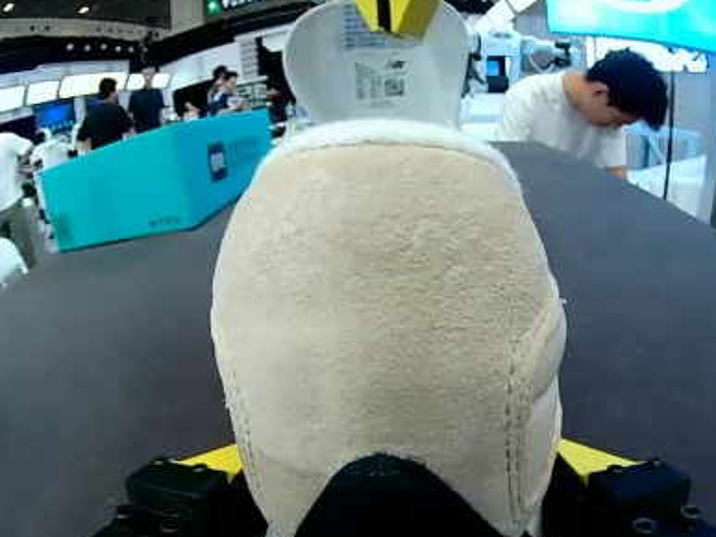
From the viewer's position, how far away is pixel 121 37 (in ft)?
17.673

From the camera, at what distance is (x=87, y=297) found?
0.332 m

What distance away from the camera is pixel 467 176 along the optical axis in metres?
0.069

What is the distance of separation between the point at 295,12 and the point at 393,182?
274.73 inches

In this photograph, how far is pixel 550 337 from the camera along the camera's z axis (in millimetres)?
68

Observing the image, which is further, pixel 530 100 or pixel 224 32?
pixel 224 32

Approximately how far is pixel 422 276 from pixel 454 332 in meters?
0.011

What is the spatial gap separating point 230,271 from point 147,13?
8153 mm

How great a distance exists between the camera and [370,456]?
63 millimetres

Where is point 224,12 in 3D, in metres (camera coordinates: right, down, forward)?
(-2.435, -4.393, 5.424)

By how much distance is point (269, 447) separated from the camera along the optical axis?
70mm

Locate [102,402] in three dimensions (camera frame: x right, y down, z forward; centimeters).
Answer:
(-15.3, 7.4, 18.5)

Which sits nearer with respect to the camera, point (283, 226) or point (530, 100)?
point (283, 226)

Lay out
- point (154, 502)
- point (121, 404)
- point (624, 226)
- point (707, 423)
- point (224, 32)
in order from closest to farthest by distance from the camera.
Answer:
point (154, 502) < point (707, 423) < point (121, 404) < point (624, 226) < point (224, 32)

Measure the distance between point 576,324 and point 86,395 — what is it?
30.3 centimetres

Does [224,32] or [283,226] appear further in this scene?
[224,32]

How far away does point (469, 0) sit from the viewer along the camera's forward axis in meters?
5.275

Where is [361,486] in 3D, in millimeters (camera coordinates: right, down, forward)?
(0, 36, 58)

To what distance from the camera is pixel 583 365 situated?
170 millimetres

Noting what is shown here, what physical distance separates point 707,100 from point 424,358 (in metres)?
2.301

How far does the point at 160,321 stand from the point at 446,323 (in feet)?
0.863

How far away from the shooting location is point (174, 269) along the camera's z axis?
360 millimetres

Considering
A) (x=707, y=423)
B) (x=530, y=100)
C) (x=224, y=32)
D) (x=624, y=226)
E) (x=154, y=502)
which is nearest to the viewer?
(x=154, y=502)
